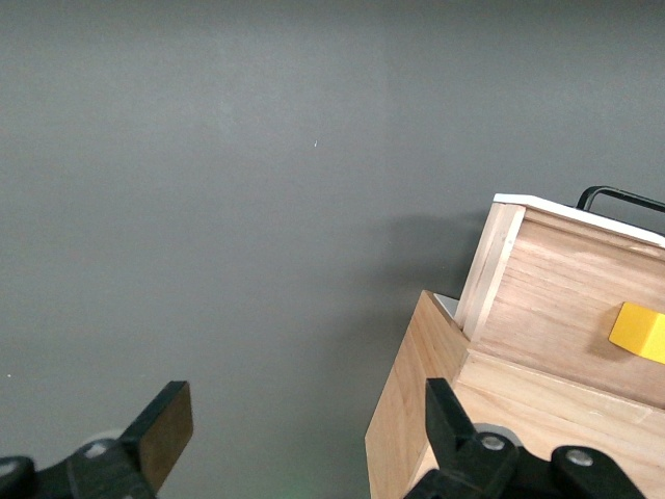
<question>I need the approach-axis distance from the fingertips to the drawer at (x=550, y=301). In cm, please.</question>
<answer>Roughly 29.0cm ahead of the tips.</answer>
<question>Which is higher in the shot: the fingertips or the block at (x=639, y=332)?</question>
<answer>The block at (x=639, y=332) is higher in the shot.</answer>
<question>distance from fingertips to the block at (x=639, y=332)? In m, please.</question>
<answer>That's about 0.420m.</answer>
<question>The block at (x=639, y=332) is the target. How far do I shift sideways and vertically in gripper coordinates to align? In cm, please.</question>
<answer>It's 33.1cm to the right and 4.3cm down in the gripper's frame.</answer>
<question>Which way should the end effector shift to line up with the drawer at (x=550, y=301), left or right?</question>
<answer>Right!</answer>
